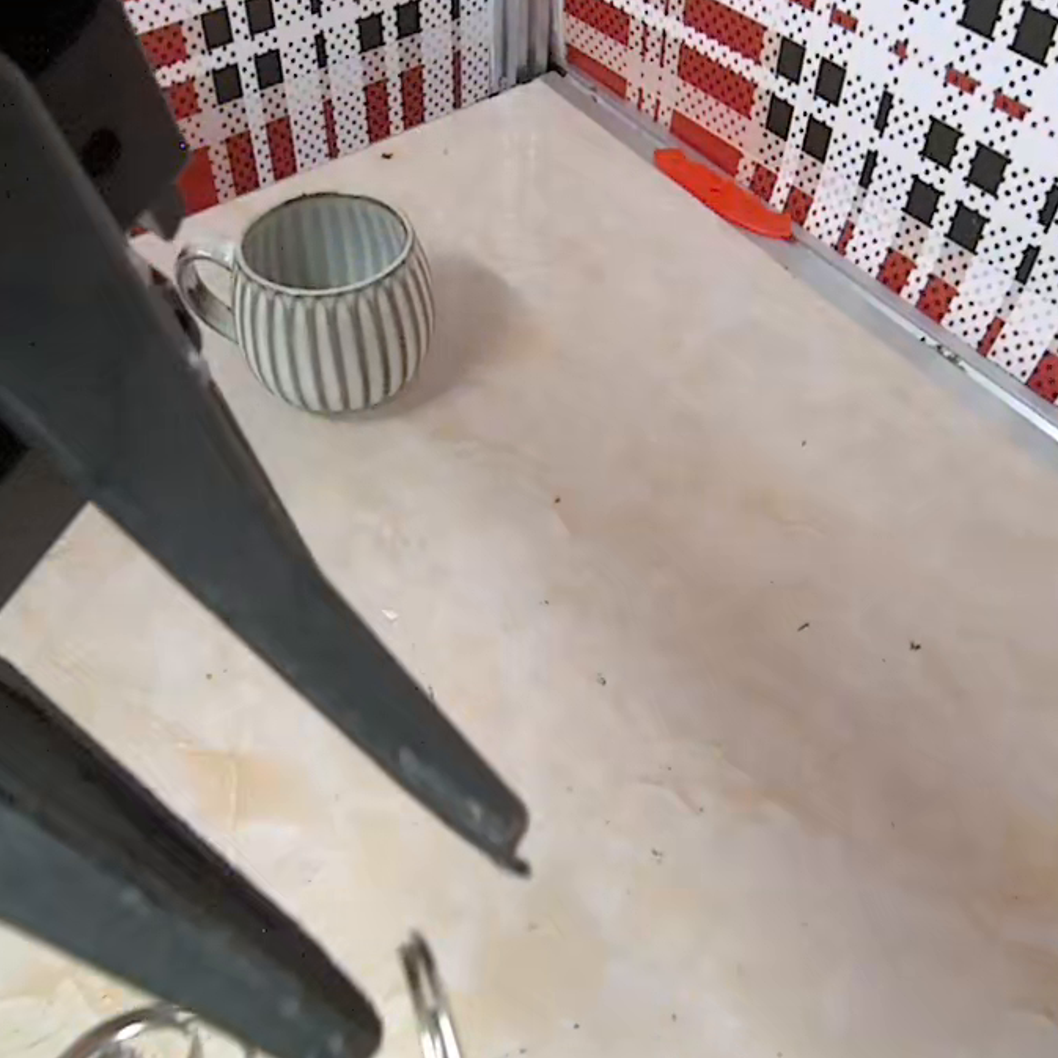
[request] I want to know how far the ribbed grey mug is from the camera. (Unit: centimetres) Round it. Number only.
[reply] 49
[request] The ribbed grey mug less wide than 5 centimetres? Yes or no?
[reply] No.
